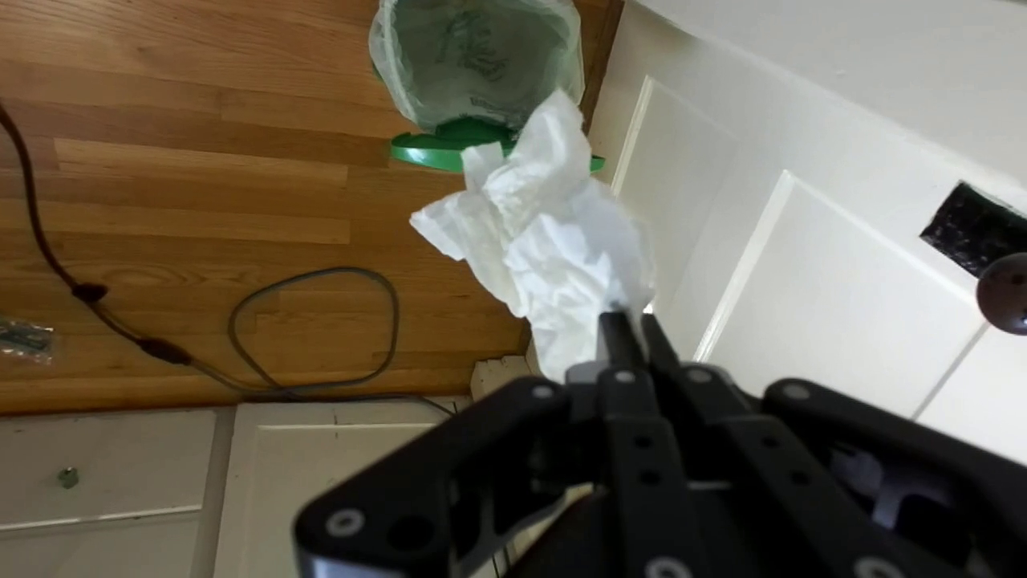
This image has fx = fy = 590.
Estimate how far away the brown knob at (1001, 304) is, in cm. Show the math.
Physical size: about 5.1 cm
Edge pixels: (1001, 258), (1001, 330)
Apparent size = 330 - 258 = 72 px
Depth = focal length * physical size / apparent size = 590 * 5.1 / 72 = 41.8 cm
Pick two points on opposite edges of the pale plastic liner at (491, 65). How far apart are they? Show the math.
Physical size: about 29.5 cm
Edge pixels: (375, 65), (582, 65)
Apparent size = 582 - 375 = 207 px
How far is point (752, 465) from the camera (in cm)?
9.2
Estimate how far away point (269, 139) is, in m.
1.01
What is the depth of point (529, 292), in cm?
18.6
